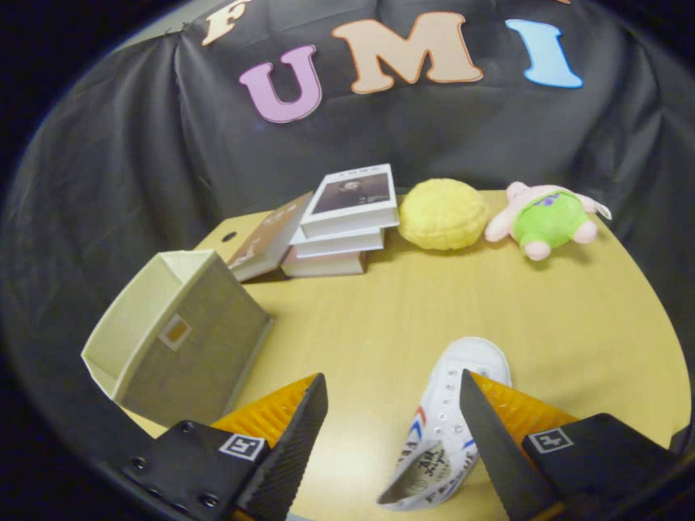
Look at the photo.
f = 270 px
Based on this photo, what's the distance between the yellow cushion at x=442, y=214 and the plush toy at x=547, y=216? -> 18.1 centimetres
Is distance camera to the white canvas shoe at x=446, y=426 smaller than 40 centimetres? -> yep
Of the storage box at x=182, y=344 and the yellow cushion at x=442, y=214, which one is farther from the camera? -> the yellow cushion
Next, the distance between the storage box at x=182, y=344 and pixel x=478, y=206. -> 51.1 centimetres
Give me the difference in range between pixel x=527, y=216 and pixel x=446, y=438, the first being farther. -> 19.7 centimetres
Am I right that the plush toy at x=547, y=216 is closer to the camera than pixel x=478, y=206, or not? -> yep
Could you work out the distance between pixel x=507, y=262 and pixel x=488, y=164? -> 47.2 centimetres
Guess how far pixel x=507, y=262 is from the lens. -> 39.7 centimetres
